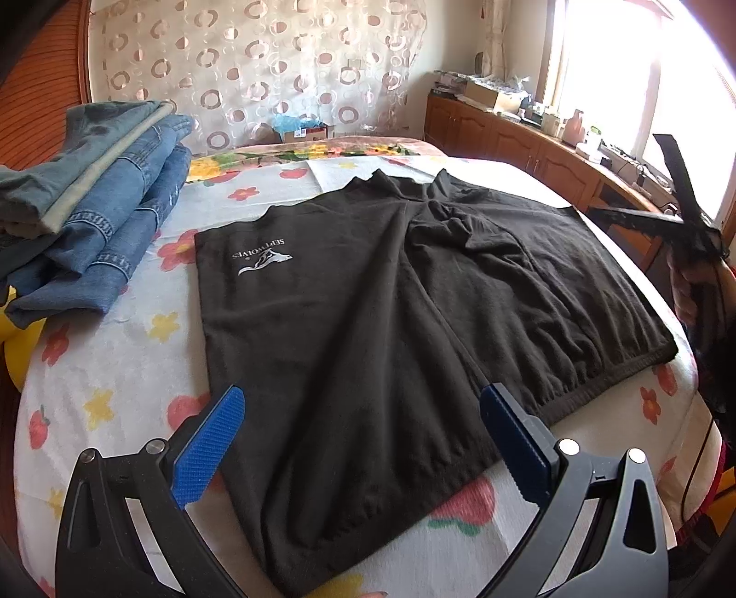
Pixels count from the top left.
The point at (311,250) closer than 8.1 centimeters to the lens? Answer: Nope.
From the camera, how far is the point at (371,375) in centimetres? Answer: ~13.0 centimeters.
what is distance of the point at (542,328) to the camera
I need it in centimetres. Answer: ~15.8 centimeters.
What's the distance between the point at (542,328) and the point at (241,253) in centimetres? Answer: ~21.3 centimeters.
